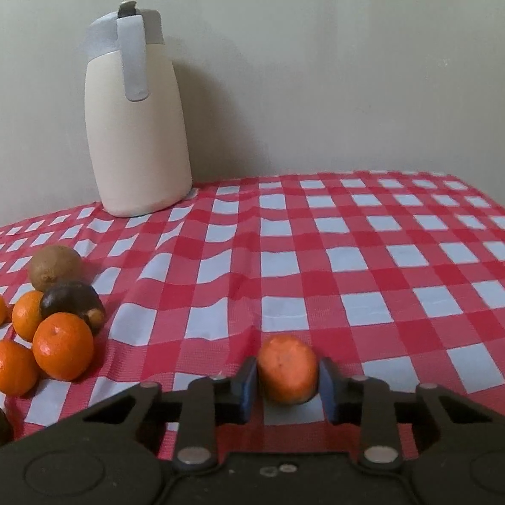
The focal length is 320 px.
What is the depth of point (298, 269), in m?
0.244
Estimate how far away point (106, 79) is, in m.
0.243
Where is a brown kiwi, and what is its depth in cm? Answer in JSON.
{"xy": [55, 269], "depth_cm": 20.3}
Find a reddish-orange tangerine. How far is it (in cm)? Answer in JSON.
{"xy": [287, 369], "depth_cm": 12.8}
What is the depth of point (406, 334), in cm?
18.5
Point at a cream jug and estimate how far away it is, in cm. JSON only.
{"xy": [137, 115], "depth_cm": 27.8}
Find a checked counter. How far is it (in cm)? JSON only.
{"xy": [382, 264], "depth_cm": 24.6}
